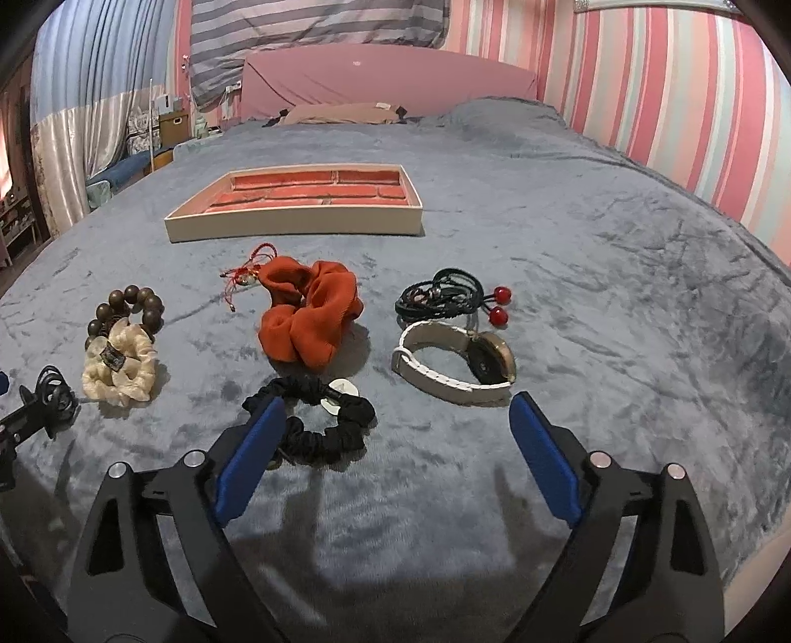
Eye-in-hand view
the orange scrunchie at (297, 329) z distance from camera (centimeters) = 17.1
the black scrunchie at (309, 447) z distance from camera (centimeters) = 13.8
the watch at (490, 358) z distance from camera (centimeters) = 19.5
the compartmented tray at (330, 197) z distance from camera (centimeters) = 44.2
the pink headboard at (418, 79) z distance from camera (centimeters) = 150.2
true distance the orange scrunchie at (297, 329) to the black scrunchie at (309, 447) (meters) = 0.068
